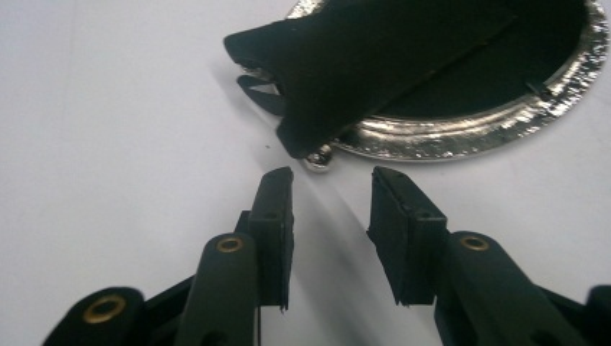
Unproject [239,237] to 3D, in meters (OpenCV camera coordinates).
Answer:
(-0.014, 0.014, 0.069)

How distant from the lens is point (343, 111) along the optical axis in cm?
12.1

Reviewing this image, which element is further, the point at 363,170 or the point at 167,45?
the point at 167,45

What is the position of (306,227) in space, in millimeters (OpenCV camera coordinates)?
(0, 20, 114)

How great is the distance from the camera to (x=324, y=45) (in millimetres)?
136

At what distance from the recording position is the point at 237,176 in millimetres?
123

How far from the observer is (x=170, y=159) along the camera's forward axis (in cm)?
12.6

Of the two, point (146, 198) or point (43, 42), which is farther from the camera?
point (43, 42)

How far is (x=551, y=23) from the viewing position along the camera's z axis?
0.15m

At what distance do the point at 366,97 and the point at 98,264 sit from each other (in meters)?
0.12

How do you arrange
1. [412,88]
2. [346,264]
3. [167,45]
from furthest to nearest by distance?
[167,45]
[412,88]
[346,264]

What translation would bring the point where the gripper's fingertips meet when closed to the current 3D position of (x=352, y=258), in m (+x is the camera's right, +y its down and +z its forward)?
(0.008, 0.024, -0.003)

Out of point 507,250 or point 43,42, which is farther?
point 43,42

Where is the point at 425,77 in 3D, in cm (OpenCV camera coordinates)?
(5.1, -4.0, 13.2)

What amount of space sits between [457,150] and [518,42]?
6.7cm

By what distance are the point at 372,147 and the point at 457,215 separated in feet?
0.13

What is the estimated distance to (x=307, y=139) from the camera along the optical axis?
0.12 metres

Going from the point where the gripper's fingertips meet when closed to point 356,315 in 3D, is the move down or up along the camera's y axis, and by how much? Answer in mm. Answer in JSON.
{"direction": "down", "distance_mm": 40}

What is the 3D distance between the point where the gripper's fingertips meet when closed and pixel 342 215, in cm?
1.1

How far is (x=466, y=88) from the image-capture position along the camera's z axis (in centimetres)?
13.4

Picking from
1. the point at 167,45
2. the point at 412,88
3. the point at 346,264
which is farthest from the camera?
the point at 167,45

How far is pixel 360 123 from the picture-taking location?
127 millimetres

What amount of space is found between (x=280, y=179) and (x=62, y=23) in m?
0.16

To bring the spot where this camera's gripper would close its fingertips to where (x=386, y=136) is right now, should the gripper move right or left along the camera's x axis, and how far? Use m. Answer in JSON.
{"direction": "right", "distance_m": 0.024}

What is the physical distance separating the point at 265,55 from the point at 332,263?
87mm

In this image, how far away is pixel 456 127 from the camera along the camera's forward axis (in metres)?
0.13
